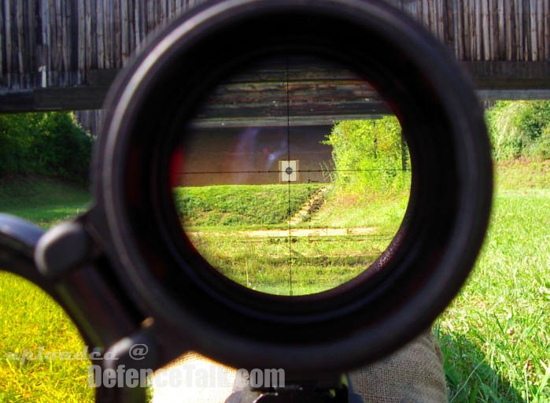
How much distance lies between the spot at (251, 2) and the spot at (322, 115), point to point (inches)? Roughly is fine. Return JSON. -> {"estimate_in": 2}
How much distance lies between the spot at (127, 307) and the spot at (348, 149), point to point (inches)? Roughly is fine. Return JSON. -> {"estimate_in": 2}
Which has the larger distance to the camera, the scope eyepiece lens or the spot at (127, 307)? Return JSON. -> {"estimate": "scope eyepiece lens"}
